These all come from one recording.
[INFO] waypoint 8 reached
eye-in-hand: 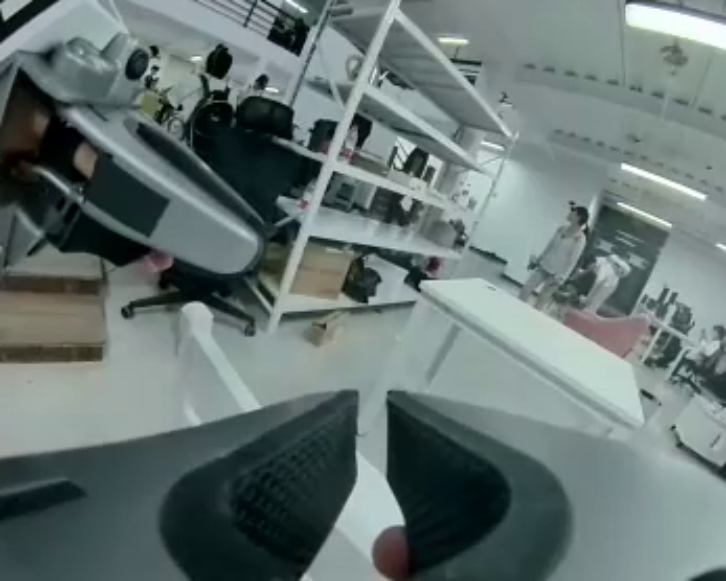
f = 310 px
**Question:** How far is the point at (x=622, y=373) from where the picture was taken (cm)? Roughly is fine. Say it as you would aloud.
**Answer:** One hundred one centimetres.

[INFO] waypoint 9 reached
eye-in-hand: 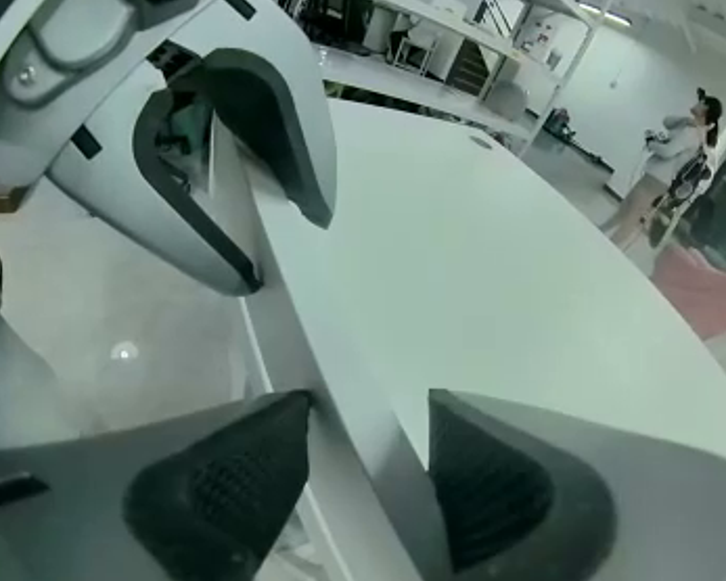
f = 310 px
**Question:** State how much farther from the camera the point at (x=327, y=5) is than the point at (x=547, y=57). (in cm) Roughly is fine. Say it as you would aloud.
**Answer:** Eighty-five centimetres.

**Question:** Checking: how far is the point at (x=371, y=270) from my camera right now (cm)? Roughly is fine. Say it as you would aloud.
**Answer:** Twenty-six centimetres.

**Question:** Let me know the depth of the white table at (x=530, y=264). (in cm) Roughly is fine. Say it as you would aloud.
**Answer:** Thirty-six centimetres.

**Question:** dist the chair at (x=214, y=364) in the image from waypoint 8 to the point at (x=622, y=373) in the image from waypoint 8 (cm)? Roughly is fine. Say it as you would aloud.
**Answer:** One hundred thirty-seven centimetres.

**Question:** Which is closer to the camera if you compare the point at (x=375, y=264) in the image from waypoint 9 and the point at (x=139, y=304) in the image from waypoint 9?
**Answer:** The point at (x=375, y=264) in the image from waypoint 9.

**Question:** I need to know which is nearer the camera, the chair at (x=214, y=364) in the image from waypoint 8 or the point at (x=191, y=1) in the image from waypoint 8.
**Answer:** The chair at (x=214, y=364) in the image from waypoint 8.

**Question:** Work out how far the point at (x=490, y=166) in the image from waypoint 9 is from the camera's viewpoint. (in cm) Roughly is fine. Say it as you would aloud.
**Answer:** Fifty-five centimetres.

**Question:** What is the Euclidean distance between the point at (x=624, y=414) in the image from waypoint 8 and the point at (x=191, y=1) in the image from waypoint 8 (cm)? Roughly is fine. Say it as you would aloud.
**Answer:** Eight hundred sixteen centimetres.

